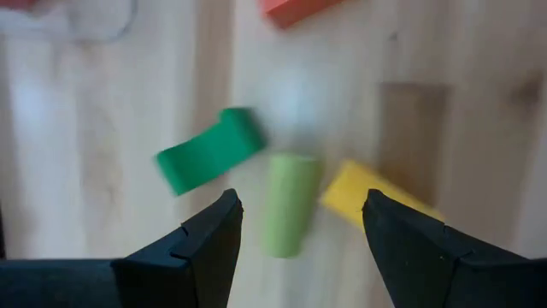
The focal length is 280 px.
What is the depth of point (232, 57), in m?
0.176
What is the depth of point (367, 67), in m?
0.158
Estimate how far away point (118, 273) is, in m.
0.036
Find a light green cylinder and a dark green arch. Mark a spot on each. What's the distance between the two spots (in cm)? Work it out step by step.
Light green cylinder: pixel (288, 204), depth ≈ 15.3 cm
Dark green arch: pixel (208, 152), depth ≈ 17.1 cm
Gap across the image ≈ 5.6 cm
Depth gap = 17.1 − 15.3 = 1.8 cm
Straight-line distance = √(gap across the image² + depth gap²) = √(5.6² + 1.8²) = 5.9 cm
